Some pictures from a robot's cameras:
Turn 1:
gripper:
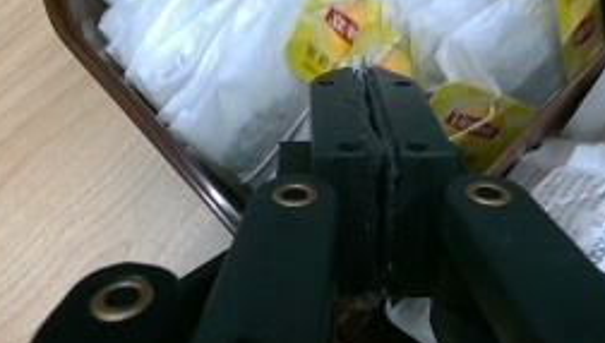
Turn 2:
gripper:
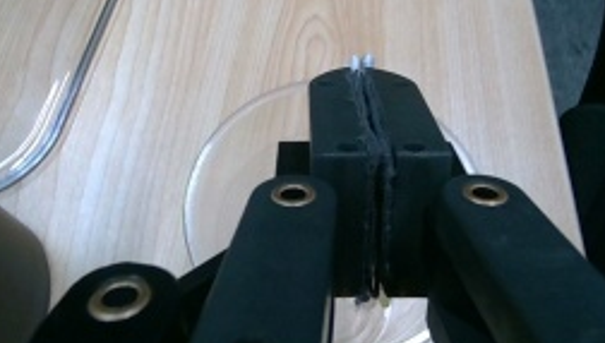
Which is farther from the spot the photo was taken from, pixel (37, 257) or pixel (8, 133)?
Pixel (8, 133)
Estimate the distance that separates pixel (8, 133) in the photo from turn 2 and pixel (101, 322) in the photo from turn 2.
Approx. 8.6 in
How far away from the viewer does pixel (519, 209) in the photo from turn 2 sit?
Approx. 2.9 in
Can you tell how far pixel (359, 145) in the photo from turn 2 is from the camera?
Approx. 3.5 in
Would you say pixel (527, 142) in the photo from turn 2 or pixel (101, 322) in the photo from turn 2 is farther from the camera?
Pixel (527, 142) in the photo from turn 2
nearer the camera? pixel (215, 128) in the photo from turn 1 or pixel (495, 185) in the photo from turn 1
Pixel (495, 185) in the photo from turn 1
